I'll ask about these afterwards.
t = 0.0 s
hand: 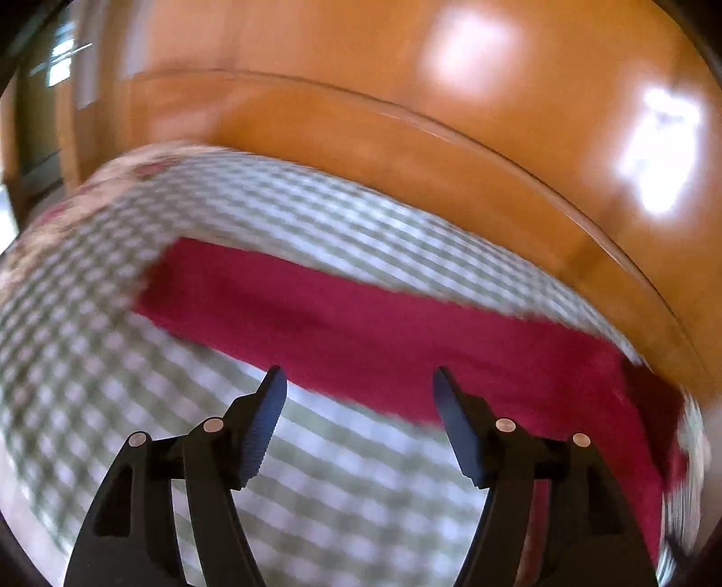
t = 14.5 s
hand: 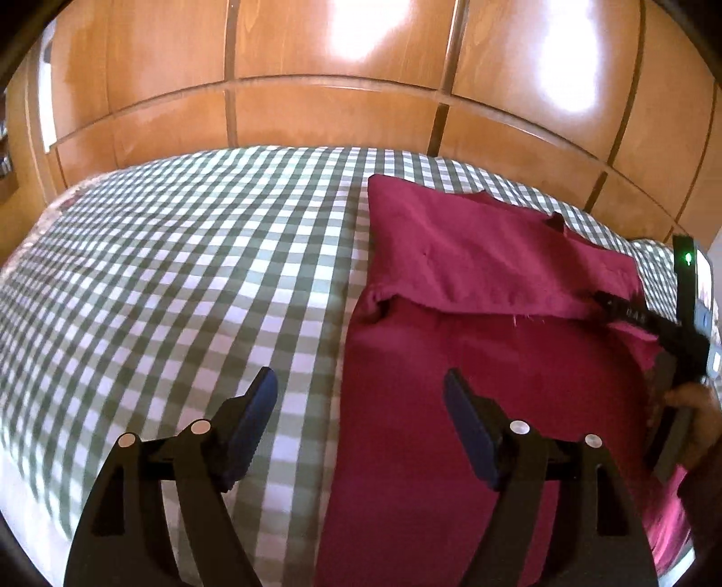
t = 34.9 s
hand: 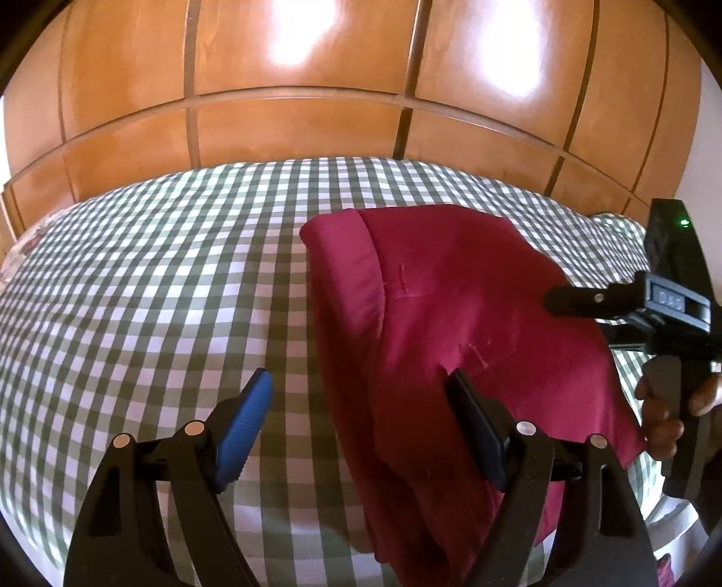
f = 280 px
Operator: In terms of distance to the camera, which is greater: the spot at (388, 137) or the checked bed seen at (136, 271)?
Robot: The spot at (388, 137)
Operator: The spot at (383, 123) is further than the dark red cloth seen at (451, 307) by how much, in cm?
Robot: ~27.8 cm
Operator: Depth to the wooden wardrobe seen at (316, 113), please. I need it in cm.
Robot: ~40.5 cm
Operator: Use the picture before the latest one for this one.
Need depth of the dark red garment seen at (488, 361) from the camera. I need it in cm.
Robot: ~17.5 cm
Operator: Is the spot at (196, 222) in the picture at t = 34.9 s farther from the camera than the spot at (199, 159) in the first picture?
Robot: No
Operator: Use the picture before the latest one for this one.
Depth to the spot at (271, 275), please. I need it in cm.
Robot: ~23.0 cm
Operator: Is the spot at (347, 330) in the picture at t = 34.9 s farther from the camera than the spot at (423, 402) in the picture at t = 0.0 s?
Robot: No
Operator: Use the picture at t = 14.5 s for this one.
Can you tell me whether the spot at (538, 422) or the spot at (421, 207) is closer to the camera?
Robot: The spot at (538, 422)
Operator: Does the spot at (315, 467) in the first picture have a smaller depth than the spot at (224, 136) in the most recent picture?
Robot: Yes
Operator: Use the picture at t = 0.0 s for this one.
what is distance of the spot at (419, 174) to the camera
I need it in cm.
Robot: ~43.4 cm
